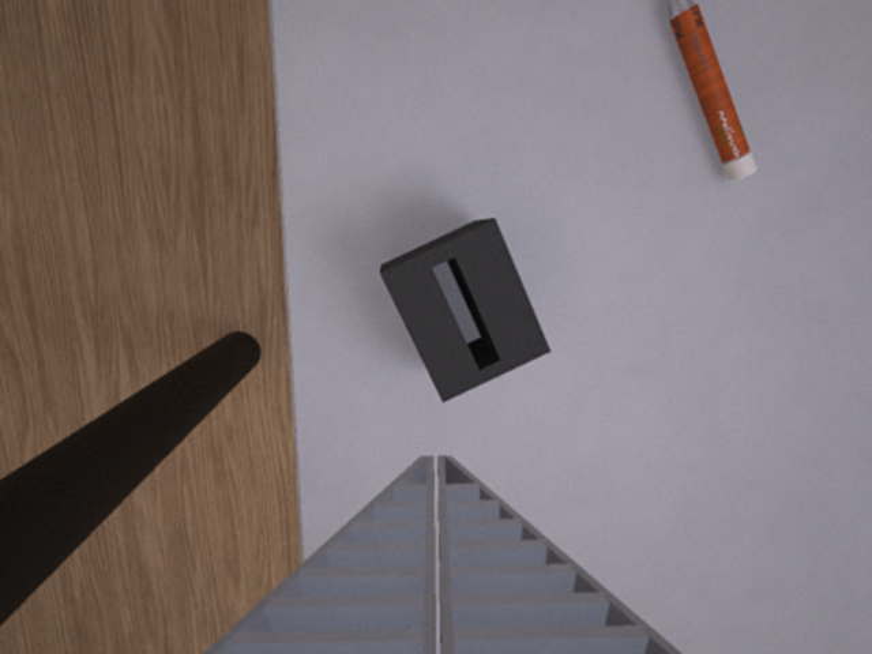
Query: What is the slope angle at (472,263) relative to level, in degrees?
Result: 0
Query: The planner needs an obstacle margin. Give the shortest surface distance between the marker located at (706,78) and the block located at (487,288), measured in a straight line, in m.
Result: 0.122
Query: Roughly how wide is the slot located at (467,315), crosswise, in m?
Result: 0.010
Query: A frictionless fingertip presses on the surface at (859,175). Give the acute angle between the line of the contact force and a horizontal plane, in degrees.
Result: 90
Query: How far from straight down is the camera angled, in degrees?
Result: 12
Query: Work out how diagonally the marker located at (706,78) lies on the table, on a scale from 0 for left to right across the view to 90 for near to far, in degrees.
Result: 62
